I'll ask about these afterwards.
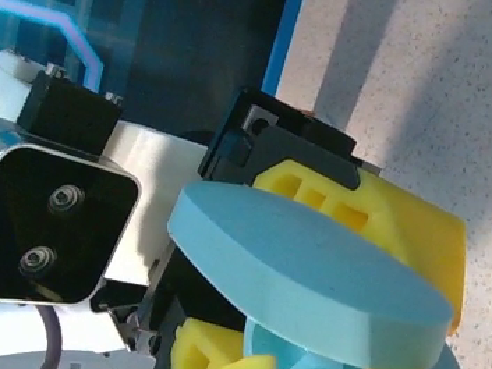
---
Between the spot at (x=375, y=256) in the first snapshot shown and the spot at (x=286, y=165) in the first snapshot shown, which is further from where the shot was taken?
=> the spot at (x=286, y=165) in the first snapshot shown
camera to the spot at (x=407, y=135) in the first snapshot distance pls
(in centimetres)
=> 43.5 cm
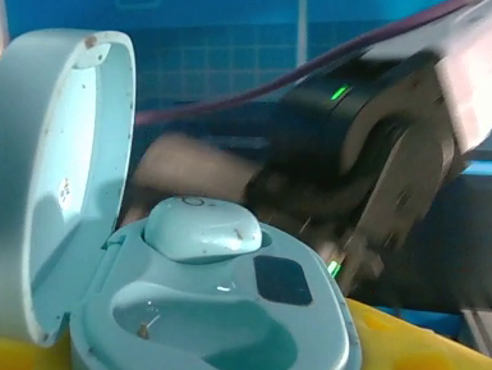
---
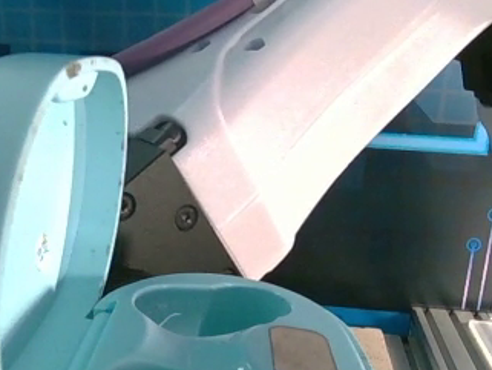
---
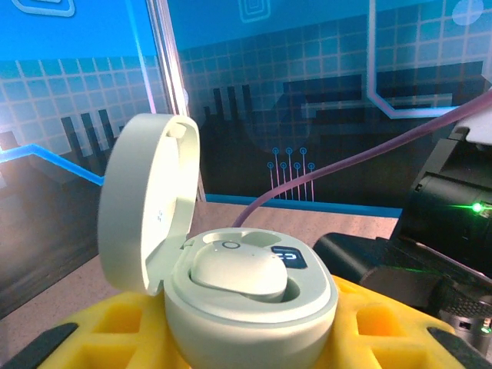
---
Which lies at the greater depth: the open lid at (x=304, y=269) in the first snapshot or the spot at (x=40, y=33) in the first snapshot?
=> the spot at (x=40, y=33) in the first snapshot
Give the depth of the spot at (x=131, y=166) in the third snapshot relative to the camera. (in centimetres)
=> 13.8 cm
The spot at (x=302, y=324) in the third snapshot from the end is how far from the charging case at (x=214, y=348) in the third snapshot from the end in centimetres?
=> 1.2 cm
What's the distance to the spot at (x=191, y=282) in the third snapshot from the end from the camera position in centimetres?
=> 7.5 cm
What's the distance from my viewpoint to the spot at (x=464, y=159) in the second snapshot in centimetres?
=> 23.7 cm
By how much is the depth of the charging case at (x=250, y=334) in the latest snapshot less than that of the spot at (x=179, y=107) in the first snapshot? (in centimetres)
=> 68.6 cm
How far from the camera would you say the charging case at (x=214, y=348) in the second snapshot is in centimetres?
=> 6.6 cm
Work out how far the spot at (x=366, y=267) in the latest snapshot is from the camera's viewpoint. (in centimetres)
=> 12.4 cm
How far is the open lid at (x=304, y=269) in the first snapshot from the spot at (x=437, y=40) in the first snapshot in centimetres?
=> 39.0 cm
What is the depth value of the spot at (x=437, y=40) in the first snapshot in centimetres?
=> 41.8 cm
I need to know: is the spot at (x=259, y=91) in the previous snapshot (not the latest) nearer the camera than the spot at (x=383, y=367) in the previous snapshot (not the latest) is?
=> yes
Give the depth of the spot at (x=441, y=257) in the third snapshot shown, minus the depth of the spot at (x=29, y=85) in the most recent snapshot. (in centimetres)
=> 20.4 cm
